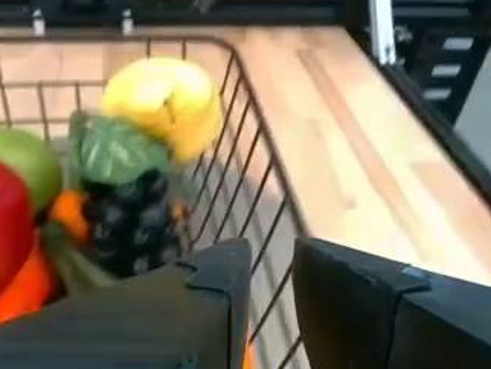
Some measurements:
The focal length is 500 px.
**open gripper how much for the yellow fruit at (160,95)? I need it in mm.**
Roughly 71 mm

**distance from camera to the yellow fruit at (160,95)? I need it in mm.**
Roughly 294 mm

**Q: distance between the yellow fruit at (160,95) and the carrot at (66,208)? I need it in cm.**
Roughly 9 cm

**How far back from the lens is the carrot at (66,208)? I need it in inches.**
Roughly 11 in

